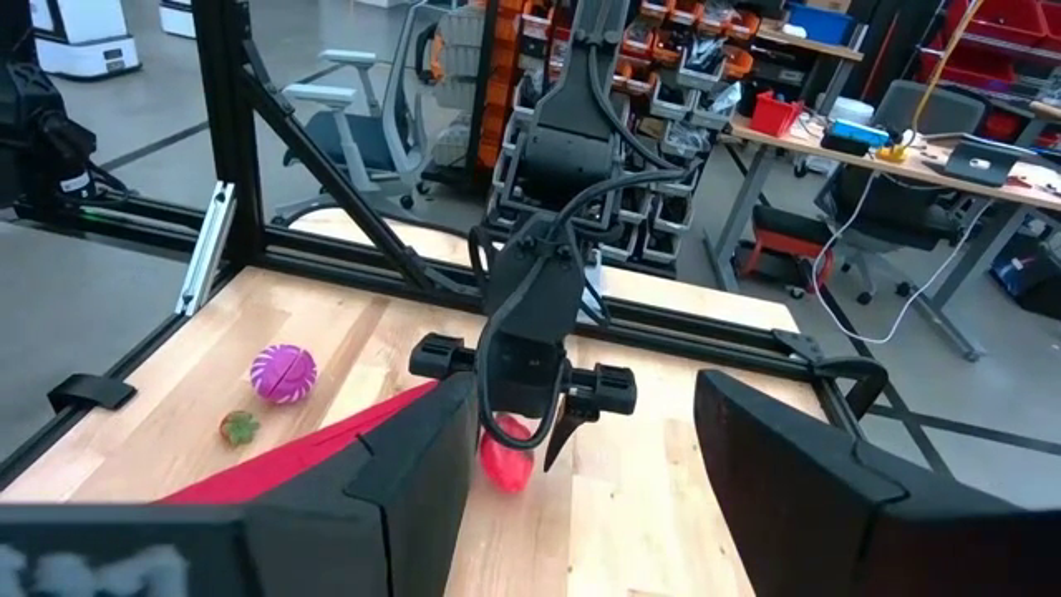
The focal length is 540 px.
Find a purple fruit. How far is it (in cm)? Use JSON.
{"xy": [282, 367], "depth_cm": 47.7}
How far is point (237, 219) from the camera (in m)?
0.619
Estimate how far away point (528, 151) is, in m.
0.371
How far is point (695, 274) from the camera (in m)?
2.544
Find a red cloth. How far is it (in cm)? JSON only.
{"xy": [271, 470], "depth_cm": 43.4}
